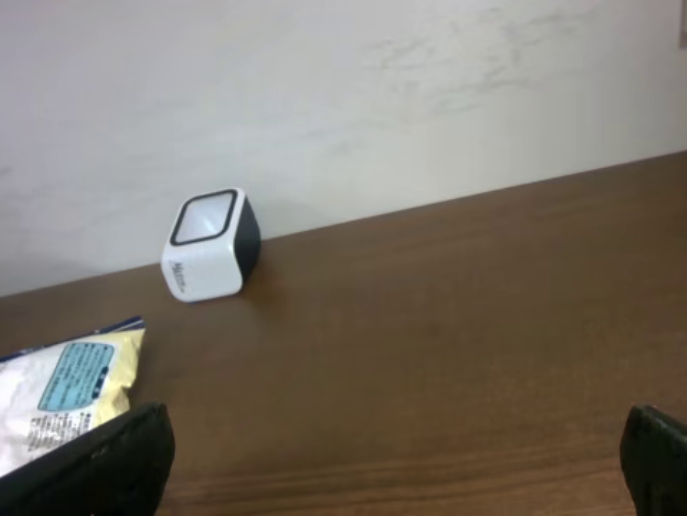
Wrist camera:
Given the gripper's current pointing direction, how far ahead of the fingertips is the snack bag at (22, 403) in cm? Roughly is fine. 18 cm
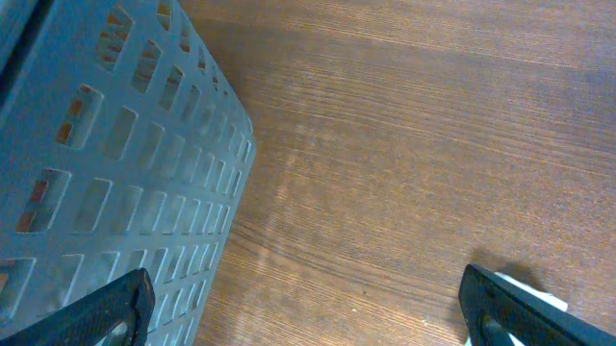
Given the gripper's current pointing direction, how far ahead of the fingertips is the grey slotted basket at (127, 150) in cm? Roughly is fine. 8 cm
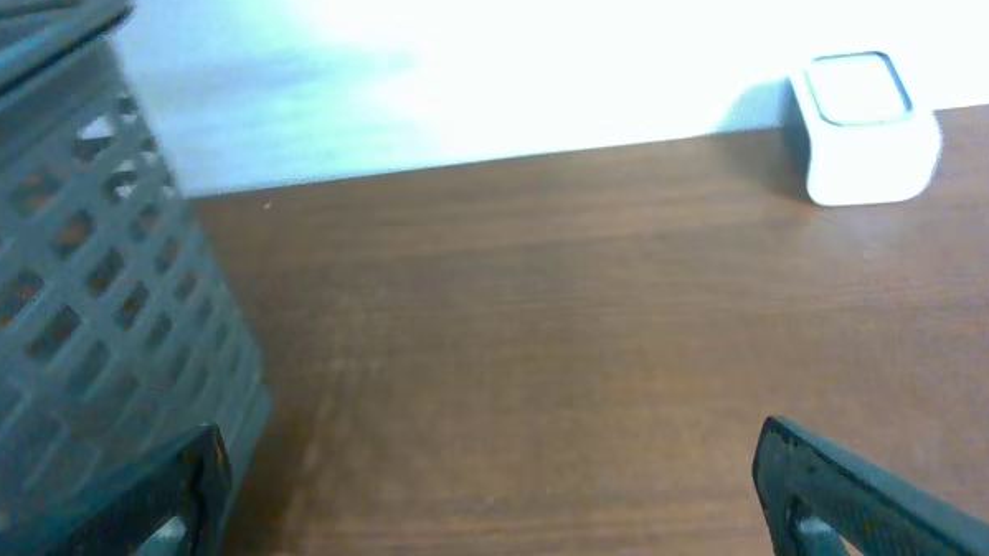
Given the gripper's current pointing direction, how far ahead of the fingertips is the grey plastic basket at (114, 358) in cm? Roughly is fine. 13 cm
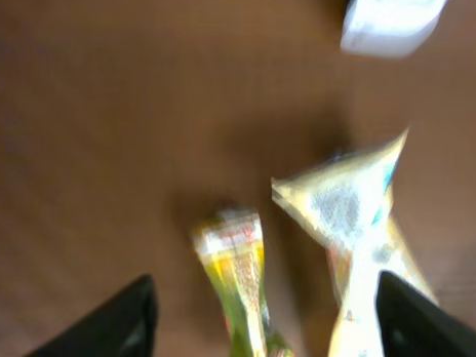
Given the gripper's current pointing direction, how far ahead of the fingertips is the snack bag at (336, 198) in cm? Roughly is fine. 18 cm
